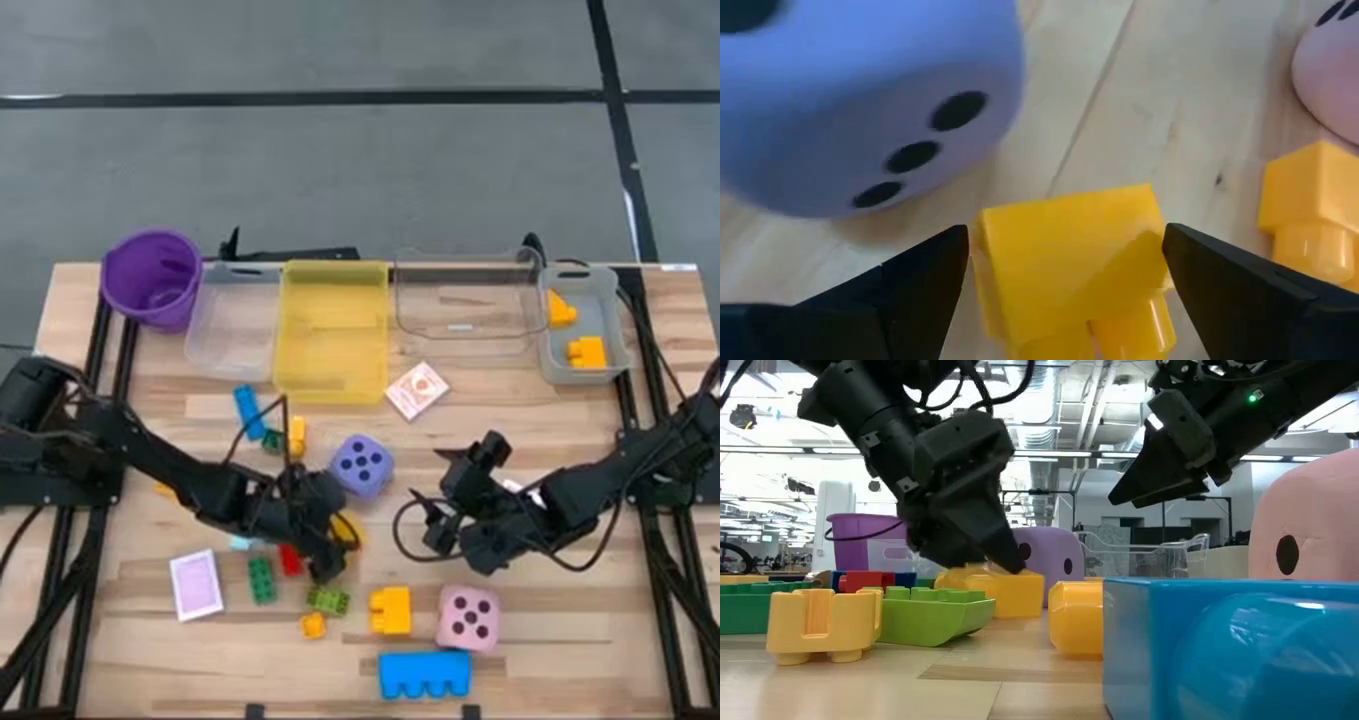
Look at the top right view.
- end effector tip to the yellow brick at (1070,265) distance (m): 0.013
